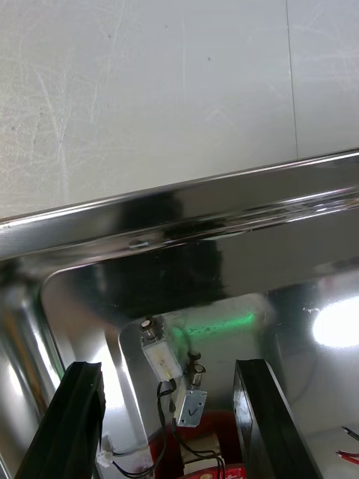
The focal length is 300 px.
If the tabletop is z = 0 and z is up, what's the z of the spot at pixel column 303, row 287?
It's 0 millimetres up.
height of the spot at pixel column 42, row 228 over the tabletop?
It's 31 millimetres up.
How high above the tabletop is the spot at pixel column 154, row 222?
Its height is 30 millimetres.
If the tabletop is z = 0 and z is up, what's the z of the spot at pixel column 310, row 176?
Its height is 32 millimetres.
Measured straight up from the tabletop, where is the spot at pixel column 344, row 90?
It's 0 millimetres up.
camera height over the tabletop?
The camera is at 120 millimetres.
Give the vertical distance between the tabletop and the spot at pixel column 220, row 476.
It's 18 millimetres up.
